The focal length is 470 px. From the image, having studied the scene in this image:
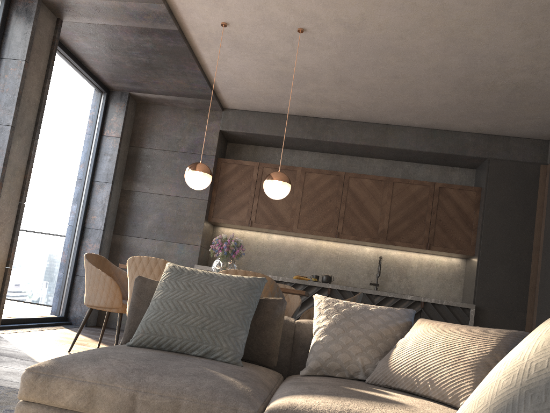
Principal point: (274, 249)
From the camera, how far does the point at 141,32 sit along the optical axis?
4563 millimetres

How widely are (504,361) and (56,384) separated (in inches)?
54.4

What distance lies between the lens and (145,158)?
6301mm

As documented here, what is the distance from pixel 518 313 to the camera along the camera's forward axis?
5528 millimetres

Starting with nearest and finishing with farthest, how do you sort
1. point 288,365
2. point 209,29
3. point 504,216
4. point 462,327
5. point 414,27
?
point 462,327
point 288,365
point 414,27
point 209,29
point 504,216

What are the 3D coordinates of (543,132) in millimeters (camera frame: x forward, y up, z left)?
(5551, 1373, -3146)

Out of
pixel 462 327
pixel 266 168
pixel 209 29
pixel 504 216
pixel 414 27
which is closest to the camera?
pixel 462 327

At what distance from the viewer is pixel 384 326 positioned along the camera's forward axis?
2.19 m

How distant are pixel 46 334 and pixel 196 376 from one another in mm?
3648

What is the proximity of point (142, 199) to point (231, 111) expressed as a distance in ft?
5.41

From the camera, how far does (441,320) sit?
18.2 feet

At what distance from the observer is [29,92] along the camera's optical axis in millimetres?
4288

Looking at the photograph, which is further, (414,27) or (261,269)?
(261,269)

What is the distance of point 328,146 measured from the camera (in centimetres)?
623

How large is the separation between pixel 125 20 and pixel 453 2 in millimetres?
2862

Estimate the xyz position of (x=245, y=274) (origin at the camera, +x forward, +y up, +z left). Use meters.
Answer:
(3.13, -0.16, 0.20)

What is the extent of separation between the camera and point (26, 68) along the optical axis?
4.16 metres

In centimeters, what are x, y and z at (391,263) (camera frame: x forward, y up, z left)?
(626, -18, -154)

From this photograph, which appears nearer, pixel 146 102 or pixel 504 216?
pixel 504 216

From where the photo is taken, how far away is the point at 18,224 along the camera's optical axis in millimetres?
4332

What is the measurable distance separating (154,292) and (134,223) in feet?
13.4

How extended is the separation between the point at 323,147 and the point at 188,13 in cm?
265

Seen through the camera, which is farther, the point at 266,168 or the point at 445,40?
the point at 266,168
